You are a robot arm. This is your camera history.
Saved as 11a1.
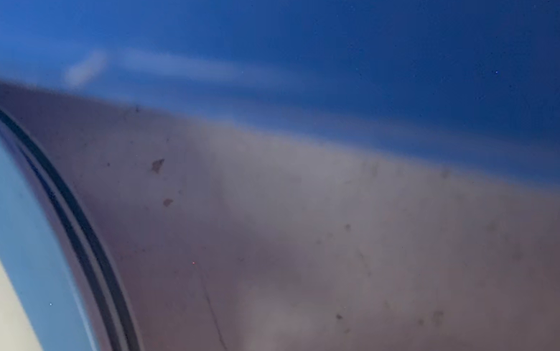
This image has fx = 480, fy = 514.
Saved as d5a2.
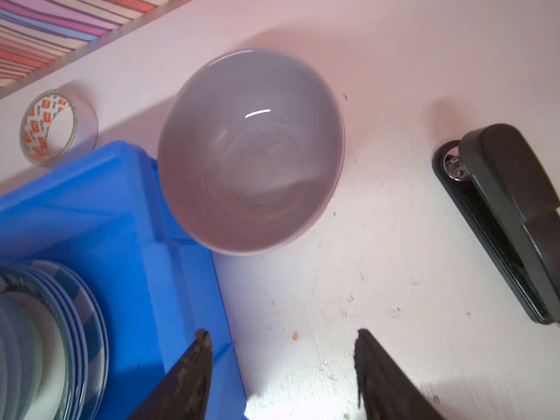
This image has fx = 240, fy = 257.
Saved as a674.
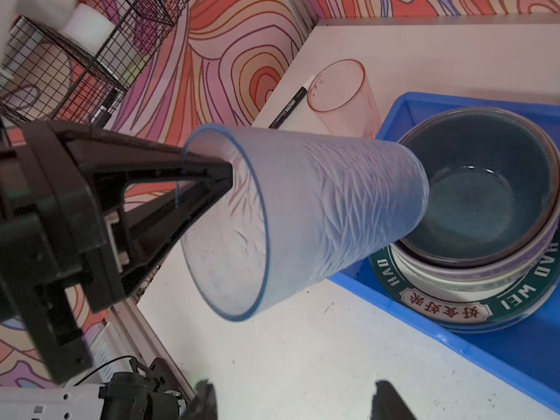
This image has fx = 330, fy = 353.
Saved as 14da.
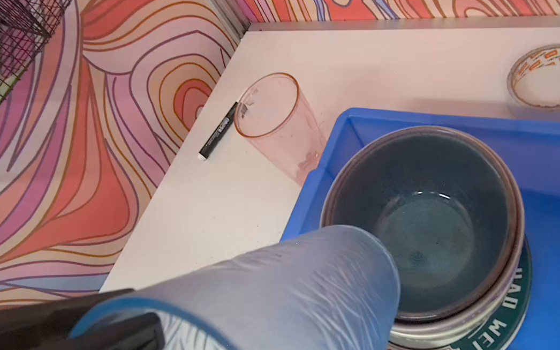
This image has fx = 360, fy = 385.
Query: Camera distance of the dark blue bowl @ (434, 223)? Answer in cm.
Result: 29.9 cm
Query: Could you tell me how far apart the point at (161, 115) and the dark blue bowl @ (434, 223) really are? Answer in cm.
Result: 58.8 cm
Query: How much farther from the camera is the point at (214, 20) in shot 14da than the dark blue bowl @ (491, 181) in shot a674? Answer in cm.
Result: 47.4 cm
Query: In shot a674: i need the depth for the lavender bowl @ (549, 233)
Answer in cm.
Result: 24.6 cm
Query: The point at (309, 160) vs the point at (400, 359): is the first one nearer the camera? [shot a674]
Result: Yes
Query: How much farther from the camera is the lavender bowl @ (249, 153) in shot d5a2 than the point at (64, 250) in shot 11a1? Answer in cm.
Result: 16.7 cm
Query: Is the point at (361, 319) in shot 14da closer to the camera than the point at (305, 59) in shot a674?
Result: Yes
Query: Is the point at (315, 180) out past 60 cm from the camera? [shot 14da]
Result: No
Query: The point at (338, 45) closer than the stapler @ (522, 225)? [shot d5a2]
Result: No
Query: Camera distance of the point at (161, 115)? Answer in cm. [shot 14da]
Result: 74.3 cm
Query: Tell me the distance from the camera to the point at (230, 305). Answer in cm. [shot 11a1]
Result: 12.3 cm
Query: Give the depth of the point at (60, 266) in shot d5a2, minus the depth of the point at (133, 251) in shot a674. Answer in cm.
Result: 11.2 cm
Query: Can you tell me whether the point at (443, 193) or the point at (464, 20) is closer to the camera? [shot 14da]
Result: The point at (443, 193)
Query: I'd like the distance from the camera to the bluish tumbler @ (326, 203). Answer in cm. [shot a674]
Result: 14.8 cm
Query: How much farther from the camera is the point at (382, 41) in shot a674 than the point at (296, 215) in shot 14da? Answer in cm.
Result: 26.1 cm
